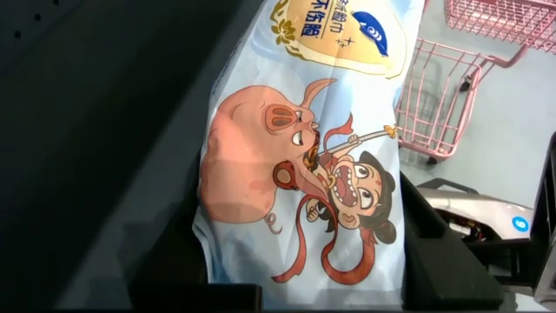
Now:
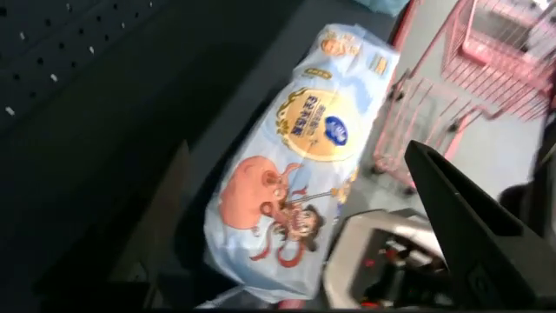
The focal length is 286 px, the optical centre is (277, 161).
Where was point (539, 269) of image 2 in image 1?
on the gripper
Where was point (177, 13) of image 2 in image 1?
out of view
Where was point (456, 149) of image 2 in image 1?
[472, 108]
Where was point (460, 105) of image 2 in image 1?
[468, 60]
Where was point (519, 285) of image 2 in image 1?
on the gripper
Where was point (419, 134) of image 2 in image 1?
[429, 100]
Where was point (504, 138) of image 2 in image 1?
[523, 86]
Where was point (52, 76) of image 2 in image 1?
out of view
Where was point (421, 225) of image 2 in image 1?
[455, 194]
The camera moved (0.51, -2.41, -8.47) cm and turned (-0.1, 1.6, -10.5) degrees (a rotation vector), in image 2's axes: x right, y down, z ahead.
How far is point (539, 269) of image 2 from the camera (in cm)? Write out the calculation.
Match in image 1: it moves with the camera, so can't triangulate
Depth by eye ≈ 6.9 cm
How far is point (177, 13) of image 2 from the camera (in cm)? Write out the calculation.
Match in image 1: out of view, so can't triangulate
Depth by eye ≈ 39.7 cm
